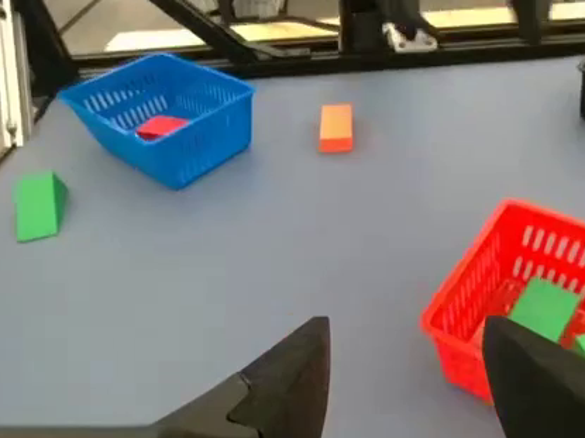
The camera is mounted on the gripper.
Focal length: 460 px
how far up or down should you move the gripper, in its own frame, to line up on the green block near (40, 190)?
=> The gripper should go 2.4 cm down.
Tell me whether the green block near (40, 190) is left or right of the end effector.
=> The answer is left.
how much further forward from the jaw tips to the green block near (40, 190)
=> Looks like 26.8 cm.
